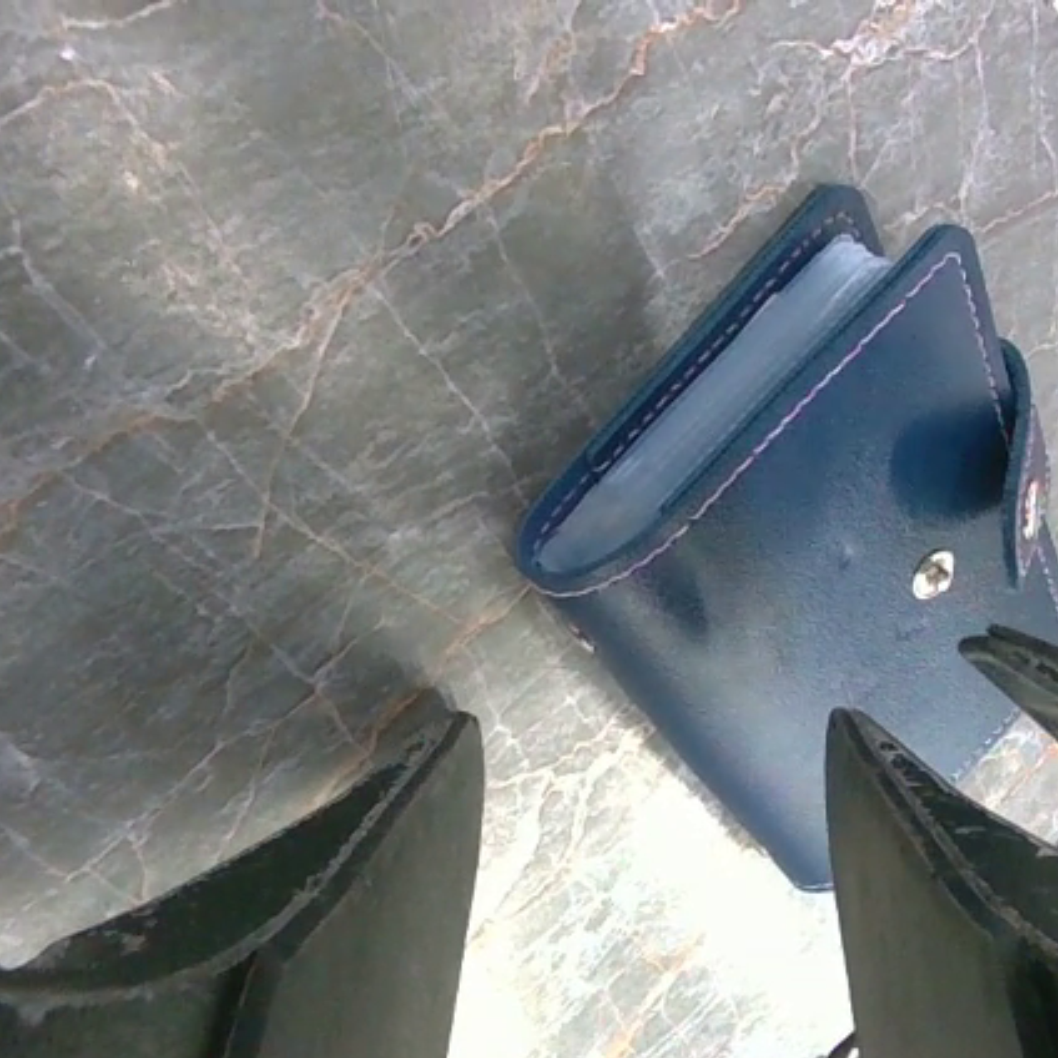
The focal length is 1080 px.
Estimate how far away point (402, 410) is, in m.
0.128
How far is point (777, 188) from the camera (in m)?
0.152
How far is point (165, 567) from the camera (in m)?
0.116
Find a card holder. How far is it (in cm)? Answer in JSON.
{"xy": [842, 542], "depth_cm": 15.6}
